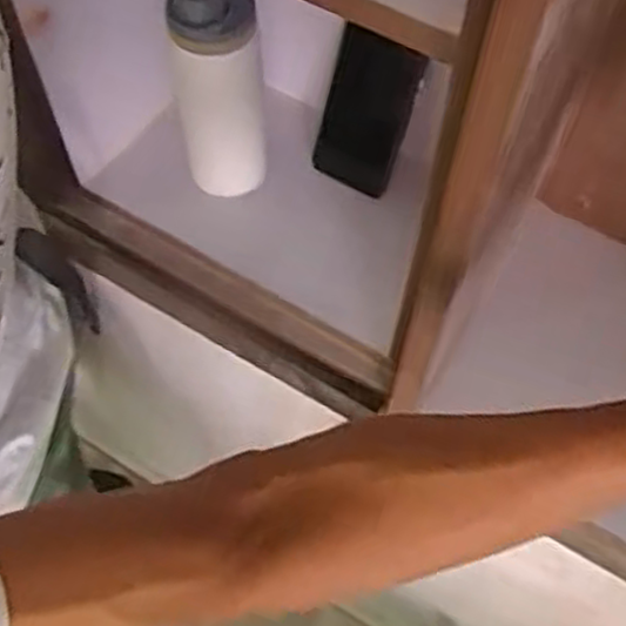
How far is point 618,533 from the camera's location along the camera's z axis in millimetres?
623

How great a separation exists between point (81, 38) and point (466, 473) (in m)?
0.497

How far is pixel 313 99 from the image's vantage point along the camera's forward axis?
2.634 feet

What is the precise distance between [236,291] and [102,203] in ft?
0.510

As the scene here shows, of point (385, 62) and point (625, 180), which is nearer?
point (625, 180)

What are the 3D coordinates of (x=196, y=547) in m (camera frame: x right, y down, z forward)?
(-0.046, 0.093, 0.346)

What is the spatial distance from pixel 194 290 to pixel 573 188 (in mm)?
351

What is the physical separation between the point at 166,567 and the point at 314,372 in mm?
374

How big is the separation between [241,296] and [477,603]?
16.89 inches

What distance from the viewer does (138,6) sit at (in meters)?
0.681

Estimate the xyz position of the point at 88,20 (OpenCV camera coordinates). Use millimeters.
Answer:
(-187, -243, 663)

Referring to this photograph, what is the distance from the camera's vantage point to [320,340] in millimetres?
697

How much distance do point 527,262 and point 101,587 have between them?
49.5cm

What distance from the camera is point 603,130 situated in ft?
2.152

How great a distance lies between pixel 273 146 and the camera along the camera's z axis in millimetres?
768

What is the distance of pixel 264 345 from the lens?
709mm

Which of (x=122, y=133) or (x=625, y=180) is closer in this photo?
(x=625, y=180)

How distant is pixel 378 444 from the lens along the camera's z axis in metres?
0.393

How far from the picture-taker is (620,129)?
0.646 meters

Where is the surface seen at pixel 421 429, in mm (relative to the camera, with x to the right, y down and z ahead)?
(52, 54, 398)
